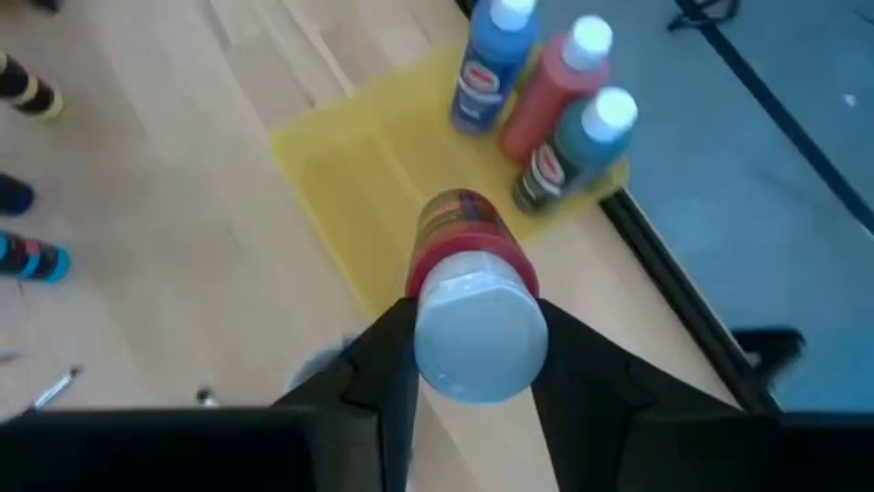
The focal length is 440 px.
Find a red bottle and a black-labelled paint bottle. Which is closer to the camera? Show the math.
Red bottle: pixel (571, 73), depth ≈ 30.3 cm
Black-labelled paint bottle: pixel (34, 260), depth ≈ 33.8 cm
Comparison: 30.3 < 33.8
Answer: red bottle
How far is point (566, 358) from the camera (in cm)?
7.8
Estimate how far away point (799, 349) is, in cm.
38.4
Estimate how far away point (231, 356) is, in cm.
37.2
